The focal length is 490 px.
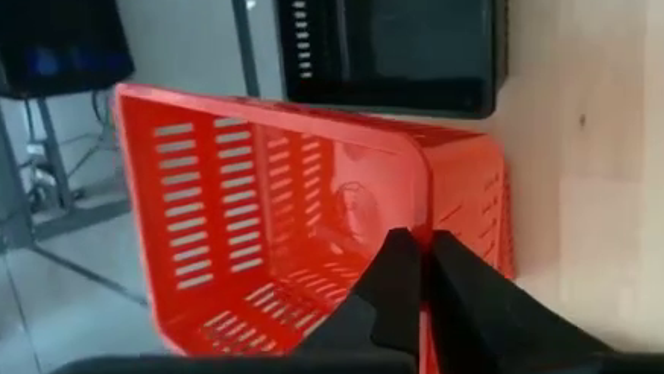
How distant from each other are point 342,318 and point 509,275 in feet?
0.916

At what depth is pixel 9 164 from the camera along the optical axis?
6.971 ft

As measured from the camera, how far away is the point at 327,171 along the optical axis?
8.64 inches

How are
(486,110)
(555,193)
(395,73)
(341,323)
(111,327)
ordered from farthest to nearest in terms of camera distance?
(111,327) > (395,73) > (555,193) > (486,110) > (341,323)

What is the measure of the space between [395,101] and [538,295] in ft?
0.525

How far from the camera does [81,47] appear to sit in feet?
6.697

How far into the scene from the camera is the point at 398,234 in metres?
0.100

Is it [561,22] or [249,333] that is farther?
[561,22]

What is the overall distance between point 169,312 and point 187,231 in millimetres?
35

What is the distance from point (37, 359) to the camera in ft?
14.449

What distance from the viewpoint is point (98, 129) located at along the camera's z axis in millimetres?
2501

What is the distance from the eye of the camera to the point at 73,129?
8.732ft

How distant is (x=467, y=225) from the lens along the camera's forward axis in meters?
0.126

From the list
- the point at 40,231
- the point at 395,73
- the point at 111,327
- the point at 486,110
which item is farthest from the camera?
the point at 111,327

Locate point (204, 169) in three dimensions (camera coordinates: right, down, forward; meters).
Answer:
(-0.055, -0.008, 0.221)

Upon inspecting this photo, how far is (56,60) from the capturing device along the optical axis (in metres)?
1.996

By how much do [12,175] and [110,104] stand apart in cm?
49.0

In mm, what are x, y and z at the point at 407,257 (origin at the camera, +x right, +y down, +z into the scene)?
(14, 13, 87)

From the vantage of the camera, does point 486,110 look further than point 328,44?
No

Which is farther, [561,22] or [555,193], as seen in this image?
[555,193]

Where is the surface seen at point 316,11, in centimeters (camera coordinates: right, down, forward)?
(-1.0, -12.3, 34.3)

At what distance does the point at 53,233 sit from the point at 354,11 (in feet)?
7.698

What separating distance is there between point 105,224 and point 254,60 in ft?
5.378
